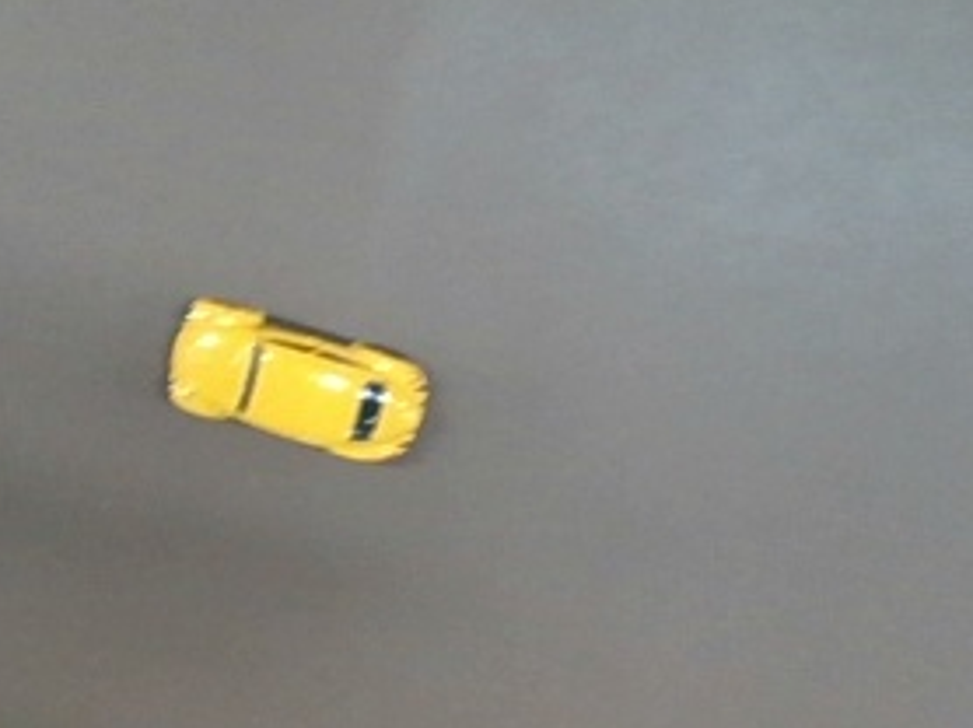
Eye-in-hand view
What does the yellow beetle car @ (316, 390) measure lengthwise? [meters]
0.104
